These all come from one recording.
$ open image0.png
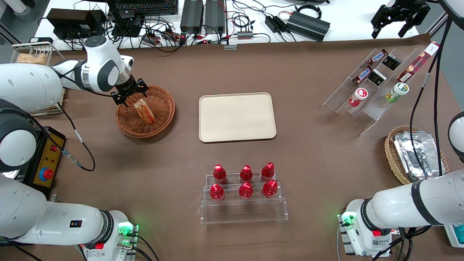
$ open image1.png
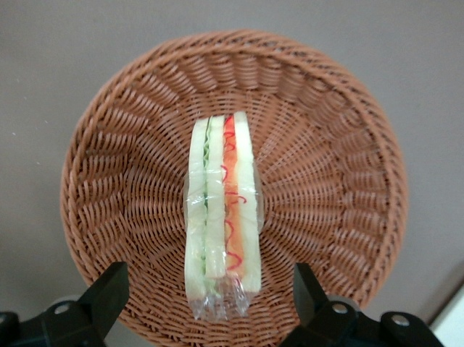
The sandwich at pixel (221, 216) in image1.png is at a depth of 7 inches.
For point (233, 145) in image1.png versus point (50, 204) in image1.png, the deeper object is point (50, 204) in image1.png.
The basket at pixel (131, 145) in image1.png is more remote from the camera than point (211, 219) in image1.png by 3 inches.
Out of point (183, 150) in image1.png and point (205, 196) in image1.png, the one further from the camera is point (183, 150) in image1.png.
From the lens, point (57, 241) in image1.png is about 12 inches away.
